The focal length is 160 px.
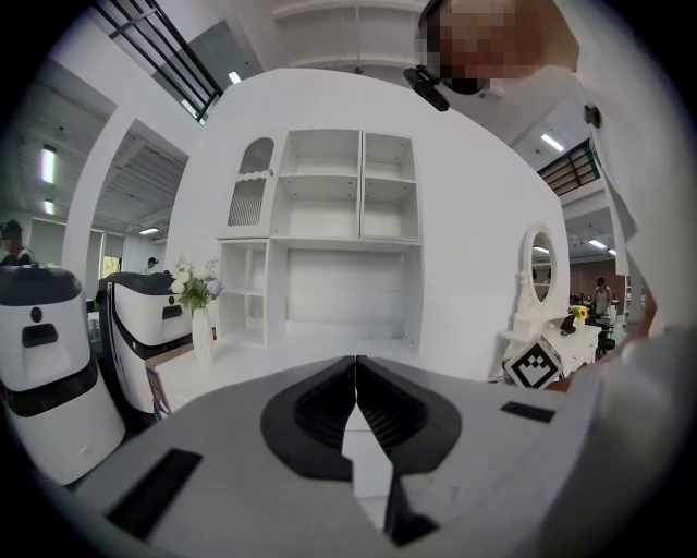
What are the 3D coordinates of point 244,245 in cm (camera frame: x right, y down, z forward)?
(-54.2, -15.8, 73.9)

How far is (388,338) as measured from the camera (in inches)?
35.63

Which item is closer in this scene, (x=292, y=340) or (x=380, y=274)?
(x=292, y=340)

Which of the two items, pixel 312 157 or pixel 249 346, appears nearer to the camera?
pixel 249 346

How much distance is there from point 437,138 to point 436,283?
1.10m

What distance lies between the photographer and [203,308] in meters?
0.43

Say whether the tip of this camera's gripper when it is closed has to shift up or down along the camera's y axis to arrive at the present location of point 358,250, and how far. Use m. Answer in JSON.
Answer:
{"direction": "up", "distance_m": 0.202}

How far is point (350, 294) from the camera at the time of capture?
95.1cm

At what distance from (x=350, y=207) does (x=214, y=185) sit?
1136 mm

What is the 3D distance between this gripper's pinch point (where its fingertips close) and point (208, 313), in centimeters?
60.5

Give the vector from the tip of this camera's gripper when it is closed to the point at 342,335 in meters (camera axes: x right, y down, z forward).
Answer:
(-0.059, 0.280, 0.794)

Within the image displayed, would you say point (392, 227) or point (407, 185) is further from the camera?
point (392, 227)

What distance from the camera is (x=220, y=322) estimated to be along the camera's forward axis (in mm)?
661

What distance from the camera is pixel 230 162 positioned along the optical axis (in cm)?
97.7

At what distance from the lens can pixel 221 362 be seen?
0.47 metres

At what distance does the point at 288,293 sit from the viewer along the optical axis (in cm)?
95.4

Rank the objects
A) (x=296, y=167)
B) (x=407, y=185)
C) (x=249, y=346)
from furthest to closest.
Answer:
(x=296, y=167) > (x=407, y=185) > (x=249, y=346)

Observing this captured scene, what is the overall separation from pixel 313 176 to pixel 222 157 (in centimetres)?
108.2

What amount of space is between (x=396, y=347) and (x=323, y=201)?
91.5 centimetres

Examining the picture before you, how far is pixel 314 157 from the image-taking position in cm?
91.8

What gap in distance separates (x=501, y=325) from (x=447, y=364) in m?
0.51

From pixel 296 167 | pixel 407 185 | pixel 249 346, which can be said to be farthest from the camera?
pixel 296 167

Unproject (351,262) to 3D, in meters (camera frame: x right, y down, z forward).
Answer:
(-0.002, -0.087, 0.958)

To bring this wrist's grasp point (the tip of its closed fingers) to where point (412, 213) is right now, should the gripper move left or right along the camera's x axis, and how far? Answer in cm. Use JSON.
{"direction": "right", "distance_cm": 30.0}

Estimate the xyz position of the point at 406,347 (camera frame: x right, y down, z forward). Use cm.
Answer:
(28.1, 35.9, 77.5)

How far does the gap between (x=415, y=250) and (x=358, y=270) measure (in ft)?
1.12

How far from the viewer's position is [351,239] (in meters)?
0.69
